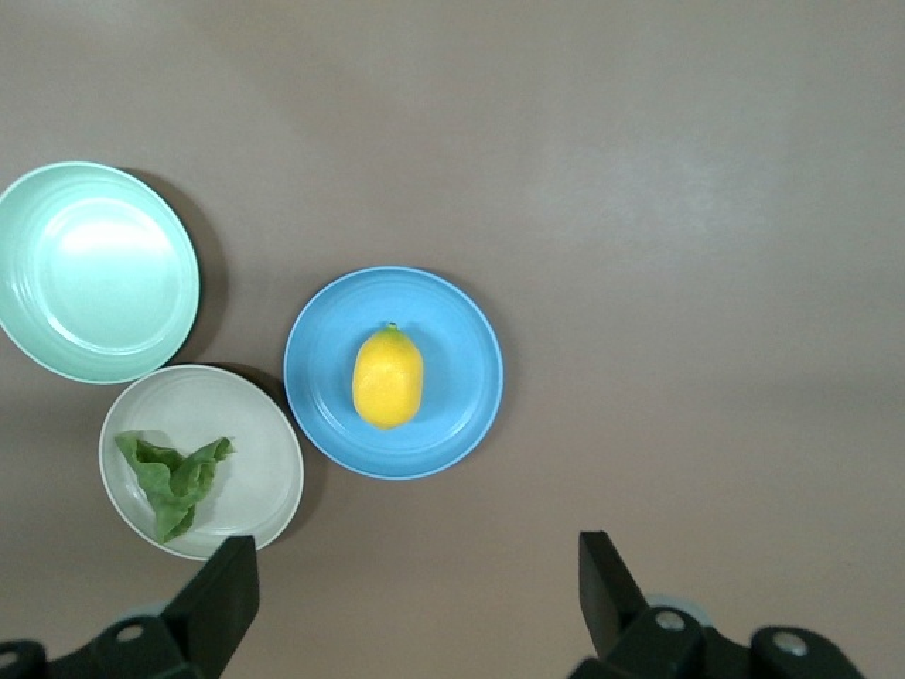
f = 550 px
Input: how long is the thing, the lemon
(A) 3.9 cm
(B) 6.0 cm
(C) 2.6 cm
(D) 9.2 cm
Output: D
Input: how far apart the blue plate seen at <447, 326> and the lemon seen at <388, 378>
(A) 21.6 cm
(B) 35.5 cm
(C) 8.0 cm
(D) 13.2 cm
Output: C
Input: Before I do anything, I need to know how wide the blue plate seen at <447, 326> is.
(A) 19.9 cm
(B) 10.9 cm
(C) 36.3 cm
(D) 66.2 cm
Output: A
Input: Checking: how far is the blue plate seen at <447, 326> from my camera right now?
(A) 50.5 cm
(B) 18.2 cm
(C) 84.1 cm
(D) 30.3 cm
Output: A
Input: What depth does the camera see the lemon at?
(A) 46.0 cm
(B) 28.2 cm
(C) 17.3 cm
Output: A
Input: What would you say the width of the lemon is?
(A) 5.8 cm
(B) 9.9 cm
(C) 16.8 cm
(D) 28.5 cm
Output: A
